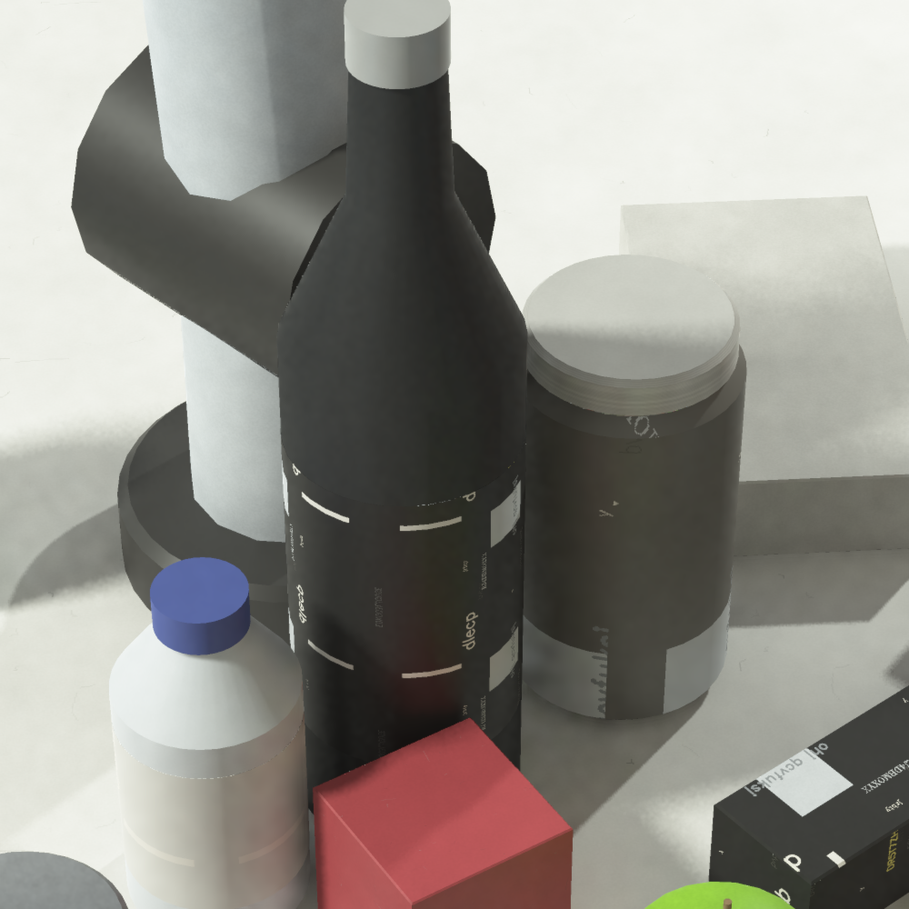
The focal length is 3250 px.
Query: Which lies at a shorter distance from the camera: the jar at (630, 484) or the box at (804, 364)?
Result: the jar
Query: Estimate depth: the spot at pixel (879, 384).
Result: approximately 1206 mm
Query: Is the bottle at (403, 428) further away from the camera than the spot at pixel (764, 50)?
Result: no
